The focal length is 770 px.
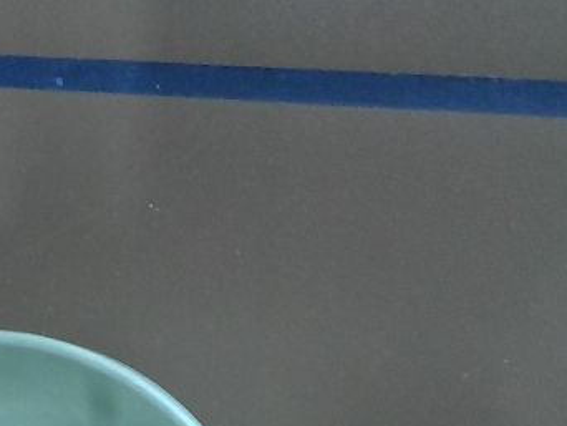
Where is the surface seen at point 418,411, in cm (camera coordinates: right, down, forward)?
(3.8, 5.6, 21.9)

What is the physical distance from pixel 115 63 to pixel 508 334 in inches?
5.39

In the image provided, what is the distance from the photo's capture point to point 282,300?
0.221 m

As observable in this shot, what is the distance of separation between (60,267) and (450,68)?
12.6 centimetres

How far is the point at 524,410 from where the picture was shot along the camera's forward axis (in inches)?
8.59

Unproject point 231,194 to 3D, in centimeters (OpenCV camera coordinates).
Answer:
(-1.5, -0.5, 22.3)

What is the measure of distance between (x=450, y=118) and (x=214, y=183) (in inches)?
2.71

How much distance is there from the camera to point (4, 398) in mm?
214

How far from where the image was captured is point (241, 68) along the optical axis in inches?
8.84

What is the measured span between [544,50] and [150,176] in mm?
116

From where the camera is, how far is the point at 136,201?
8.82 inches

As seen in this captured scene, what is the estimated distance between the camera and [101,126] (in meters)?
0.225

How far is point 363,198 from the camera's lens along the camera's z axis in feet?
0.728

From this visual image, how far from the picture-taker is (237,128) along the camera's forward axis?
0.224 meters

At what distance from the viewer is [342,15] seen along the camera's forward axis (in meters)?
0.224

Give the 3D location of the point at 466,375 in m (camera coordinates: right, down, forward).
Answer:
(0.051, 0.046, 0.219)

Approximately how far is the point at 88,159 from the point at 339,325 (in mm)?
88
